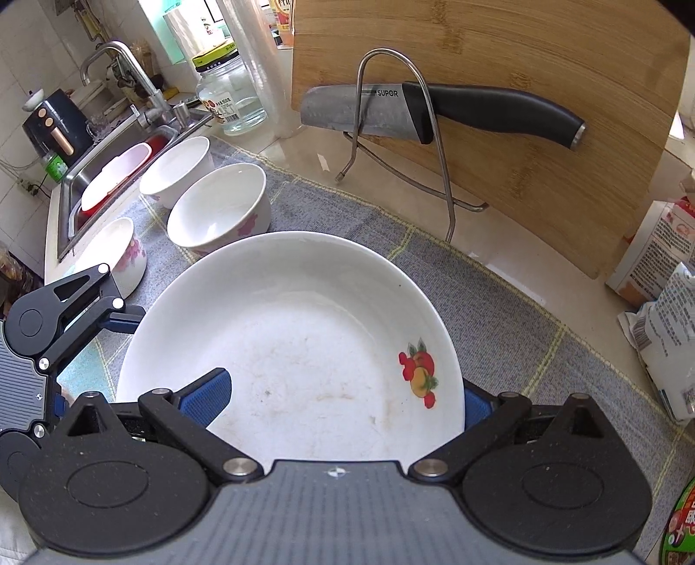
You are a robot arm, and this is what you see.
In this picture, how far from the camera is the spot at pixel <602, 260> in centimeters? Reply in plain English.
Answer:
The distance from the camera to the spot at pixel <602, 260> is 14.6 centimetres.
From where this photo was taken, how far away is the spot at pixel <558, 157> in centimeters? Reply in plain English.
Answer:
From the viewpoint of this photo, the spot at pixel <558, 157> is 14.4 centimetres away.
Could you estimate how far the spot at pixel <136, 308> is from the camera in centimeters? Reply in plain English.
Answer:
The spot at pixel <136, 308> has a depth from the camera of 15.9 centimetres.
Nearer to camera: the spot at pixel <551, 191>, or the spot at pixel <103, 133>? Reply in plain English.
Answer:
Comparing the spot at pixel <551, 191> and the spot at pixel <103, 133>, the smaller distance from the camera belongs to the spot at pixel <551, 191>.
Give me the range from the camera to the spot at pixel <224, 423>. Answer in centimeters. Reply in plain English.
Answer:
The camera sees the spot at pixel <224, 423> at a depth of 14.0 centimetres.
